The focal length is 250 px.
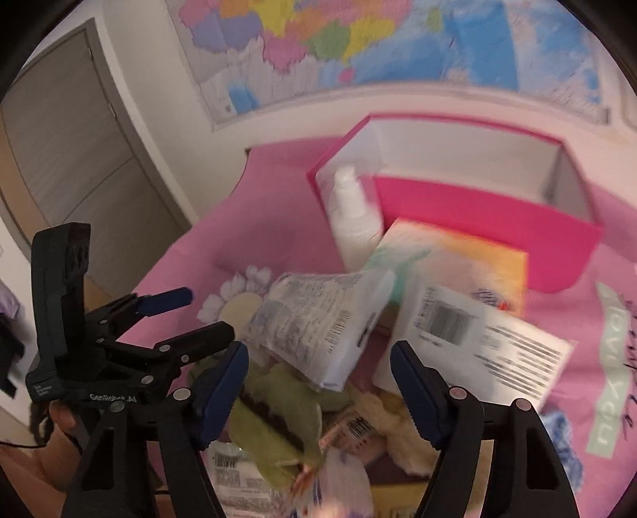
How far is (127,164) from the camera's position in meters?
0.889

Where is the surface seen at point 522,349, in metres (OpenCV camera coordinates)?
(0.115, 0.039, 0.100)

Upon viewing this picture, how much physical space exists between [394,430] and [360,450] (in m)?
0.027

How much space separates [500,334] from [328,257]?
201 mm

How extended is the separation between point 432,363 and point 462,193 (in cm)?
12.3

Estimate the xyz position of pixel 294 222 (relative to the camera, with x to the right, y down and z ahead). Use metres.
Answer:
(-0.037, -0.085, 0.348)

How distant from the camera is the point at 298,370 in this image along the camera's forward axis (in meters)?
0.155

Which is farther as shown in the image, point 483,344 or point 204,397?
point 483,344

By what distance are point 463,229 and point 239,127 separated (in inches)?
24.81

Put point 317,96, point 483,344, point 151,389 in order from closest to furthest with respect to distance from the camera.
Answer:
point 151,389 < point 483,344 < point 317,96

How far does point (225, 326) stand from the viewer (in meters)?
0.147

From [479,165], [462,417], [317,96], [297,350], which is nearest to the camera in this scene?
[462,417]

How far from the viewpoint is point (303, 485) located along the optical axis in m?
0.108

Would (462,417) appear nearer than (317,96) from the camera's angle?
Yes

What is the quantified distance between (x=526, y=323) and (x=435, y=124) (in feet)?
0.917

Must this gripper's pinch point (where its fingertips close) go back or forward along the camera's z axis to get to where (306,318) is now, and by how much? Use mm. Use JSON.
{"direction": "forward", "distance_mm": 41}

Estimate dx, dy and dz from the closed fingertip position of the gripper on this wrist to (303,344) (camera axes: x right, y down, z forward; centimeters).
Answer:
(-1.2, 0.5, 2.8)

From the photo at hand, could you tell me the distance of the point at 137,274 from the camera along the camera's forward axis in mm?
1124

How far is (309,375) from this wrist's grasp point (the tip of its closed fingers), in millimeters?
25

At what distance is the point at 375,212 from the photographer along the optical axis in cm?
19.3

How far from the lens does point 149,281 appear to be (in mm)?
376

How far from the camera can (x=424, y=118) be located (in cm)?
25.5

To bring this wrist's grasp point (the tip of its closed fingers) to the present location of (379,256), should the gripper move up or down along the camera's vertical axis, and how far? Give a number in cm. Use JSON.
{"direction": "up", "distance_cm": 5.5}

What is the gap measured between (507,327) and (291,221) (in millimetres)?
308

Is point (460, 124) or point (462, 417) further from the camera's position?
point (460, 124)

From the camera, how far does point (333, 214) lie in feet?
0.629

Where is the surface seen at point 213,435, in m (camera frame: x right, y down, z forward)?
(-0.036, 0.052, 0.065)
